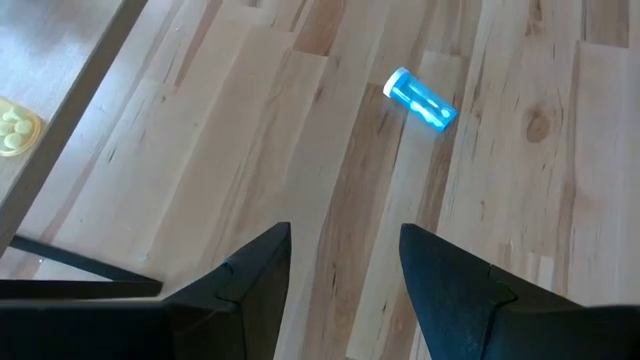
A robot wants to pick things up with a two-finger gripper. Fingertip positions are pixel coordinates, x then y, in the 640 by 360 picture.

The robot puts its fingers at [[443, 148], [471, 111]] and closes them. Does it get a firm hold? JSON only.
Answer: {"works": false, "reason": "slips"}

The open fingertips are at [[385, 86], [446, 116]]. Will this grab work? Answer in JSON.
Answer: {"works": false, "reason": "finger_hits_object"}

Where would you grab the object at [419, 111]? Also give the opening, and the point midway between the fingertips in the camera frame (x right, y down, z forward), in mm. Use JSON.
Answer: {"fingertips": [[405, 121], [433, 87]], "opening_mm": 44, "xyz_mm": [87, -70, 287]}

